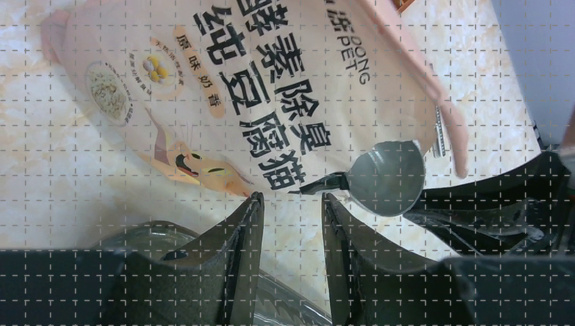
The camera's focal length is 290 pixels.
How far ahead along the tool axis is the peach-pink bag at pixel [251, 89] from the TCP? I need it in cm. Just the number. 5.5
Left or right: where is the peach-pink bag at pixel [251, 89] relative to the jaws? left
